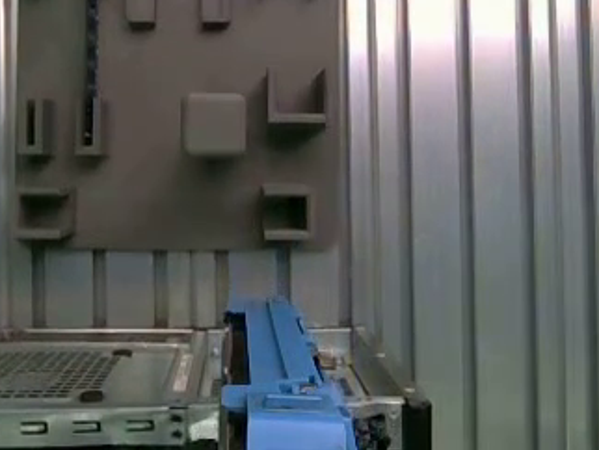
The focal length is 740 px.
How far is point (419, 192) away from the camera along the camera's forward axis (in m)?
0.484

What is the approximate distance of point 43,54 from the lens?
0.450 m

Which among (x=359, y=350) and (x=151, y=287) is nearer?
(x=359, y=350)

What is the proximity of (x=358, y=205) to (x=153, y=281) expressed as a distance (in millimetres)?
140

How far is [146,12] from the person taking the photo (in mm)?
444

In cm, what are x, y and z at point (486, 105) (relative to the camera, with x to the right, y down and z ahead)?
(12.1, -7.8, 48.4)

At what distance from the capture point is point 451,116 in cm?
48.3

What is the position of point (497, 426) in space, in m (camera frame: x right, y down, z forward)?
(0.127, 0.129, 0.497)

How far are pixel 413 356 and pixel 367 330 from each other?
0.114 ft

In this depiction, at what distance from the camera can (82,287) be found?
46.8 centimetres

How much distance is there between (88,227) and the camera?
460 mm

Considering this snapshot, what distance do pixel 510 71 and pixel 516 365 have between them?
19.0cm

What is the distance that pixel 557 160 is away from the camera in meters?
0.490

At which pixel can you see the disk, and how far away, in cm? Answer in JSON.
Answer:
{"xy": [283, 424], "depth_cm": 13.0}

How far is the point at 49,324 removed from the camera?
46.7 centimetres

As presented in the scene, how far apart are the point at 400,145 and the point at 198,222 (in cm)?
14.0

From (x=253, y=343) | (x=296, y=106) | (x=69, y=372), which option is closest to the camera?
(x=253, y=343)

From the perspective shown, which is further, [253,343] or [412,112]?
[412,112]
